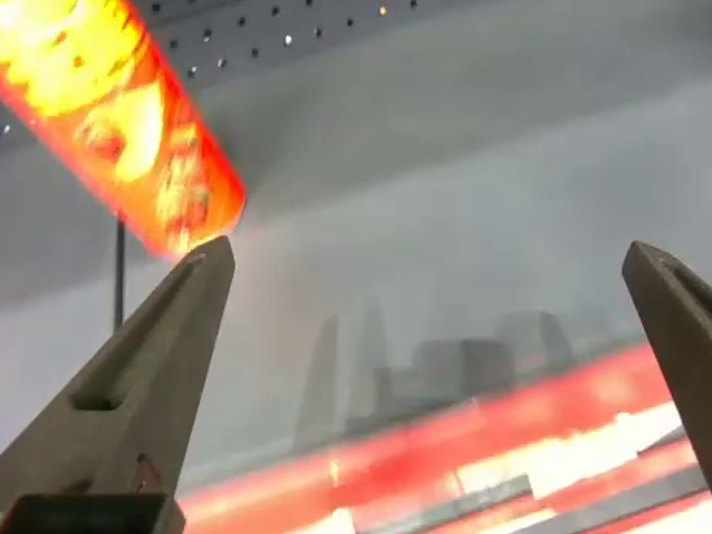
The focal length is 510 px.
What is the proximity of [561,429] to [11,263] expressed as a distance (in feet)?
1.147

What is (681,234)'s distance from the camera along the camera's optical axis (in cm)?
25.1

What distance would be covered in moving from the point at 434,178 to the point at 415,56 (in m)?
0.126

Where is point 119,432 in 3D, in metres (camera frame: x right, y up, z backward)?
(-0.034, -0.024, -0.075)

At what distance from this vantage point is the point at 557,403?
22.4 cm

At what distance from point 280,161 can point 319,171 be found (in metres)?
0.030

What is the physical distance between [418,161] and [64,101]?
0.188 metres

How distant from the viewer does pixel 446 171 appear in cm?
31.1

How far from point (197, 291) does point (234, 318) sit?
0.595 feet

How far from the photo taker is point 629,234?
0.846 ft

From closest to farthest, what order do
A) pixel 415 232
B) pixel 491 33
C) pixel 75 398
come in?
pixel 75 398 < pixel 415 232 < pixel 491 33

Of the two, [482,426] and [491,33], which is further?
[491,33]

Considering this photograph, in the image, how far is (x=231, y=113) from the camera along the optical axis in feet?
1.265

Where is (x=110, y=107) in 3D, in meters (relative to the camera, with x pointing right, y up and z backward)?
(-0.112, 0.073, -0.244)

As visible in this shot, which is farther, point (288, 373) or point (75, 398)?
point (288, 373)

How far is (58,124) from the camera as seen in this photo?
0.244 metres

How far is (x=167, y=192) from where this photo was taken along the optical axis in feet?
0.925

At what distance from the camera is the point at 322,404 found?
0.242 meters

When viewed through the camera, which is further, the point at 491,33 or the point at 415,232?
the point at 491,33

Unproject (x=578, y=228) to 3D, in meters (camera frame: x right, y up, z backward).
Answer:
(0.120, 0.021, -0.267)

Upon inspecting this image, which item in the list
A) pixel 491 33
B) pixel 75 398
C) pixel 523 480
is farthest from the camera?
pixel 491 33

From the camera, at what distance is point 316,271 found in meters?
0.289

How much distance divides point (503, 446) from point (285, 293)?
139mm
